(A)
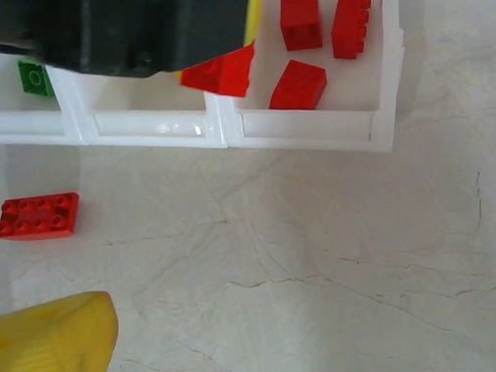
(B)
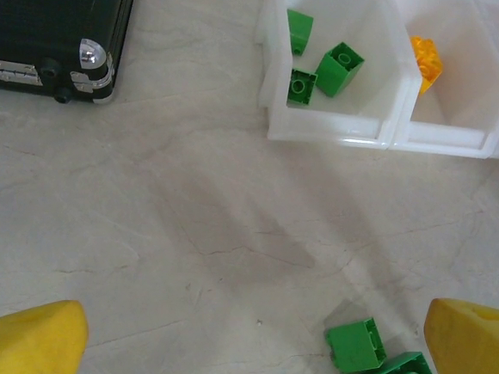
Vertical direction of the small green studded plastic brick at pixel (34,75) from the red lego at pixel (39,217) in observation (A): up
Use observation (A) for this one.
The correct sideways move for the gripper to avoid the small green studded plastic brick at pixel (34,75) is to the right.
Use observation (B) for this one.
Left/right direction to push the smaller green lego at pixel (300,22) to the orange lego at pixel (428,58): right.
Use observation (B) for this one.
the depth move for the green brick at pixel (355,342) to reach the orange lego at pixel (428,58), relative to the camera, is farther
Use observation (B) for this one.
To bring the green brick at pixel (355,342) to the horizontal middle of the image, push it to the left.
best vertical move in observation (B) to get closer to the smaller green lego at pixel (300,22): up
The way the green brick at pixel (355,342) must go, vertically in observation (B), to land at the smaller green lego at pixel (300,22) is up.
